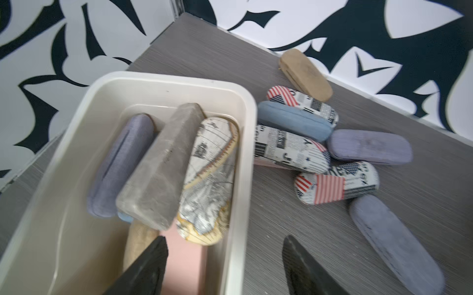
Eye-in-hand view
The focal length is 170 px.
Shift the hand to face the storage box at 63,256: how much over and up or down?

Correction is 7.6 in to the left and 4.0 in down.

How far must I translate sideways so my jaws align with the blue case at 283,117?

That's 4.3 in to the right.

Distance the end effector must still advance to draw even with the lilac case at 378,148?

9.3 in from the fingertips.

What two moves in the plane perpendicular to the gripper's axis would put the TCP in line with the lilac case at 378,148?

In the gripper's frame, pointing the fingers straight at the lilac case at 378,148 calls for a shift of 11.8 in to the right and 2.3 in down.

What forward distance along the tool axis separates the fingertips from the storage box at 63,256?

I'd say 2.2 in.

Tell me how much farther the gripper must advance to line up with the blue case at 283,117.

The blue case at 283,117: 10.5 in.

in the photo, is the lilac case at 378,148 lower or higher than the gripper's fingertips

The lilac case at 378,148 is higher in the photo.

